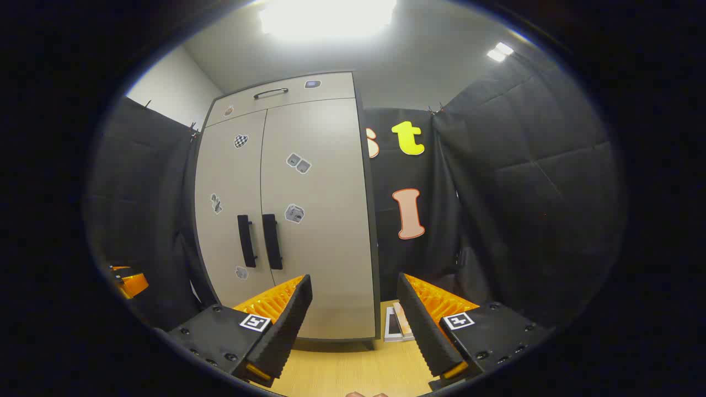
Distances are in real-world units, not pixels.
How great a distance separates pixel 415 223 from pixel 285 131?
90.8 centimetres

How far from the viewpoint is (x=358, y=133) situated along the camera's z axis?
0.406 m

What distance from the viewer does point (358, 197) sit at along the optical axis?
0.398 metres

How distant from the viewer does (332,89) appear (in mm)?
415

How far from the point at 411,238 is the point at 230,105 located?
3.819 feet

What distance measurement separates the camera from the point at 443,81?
1.051 meters

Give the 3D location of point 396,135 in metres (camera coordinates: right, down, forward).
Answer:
(0.279, -0.508, 1.097)

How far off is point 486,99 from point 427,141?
57.9cm

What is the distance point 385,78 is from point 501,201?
1.296m

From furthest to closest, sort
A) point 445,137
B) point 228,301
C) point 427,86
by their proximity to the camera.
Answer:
point 427,86 → point 445,137 → point 228,301

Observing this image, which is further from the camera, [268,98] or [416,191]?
[416,191]

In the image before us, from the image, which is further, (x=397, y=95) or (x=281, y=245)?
(x=397, y=95)

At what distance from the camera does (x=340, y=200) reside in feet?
1.302

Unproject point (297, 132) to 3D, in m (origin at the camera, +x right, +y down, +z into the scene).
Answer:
(-0.146, -0.202, 0.405)

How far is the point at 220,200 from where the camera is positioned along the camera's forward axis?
1.263 ft

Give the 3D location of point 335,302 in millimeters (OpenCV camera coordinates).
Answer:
(-49, 284, 385)

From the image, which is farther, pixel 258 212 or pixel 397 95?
pixel 397 95

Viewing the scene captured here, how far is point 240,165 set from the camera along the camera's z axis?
0.394 m

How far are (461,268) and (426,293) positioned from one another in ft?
3.111

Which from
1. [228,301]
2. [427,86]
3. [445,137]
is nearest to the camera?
[228,301]

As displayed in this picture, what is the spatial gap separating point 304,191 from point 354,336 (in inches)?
19.21

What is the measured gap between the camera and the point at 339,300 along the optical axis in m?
0.385

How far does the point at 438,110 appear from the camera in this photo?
101.8cm
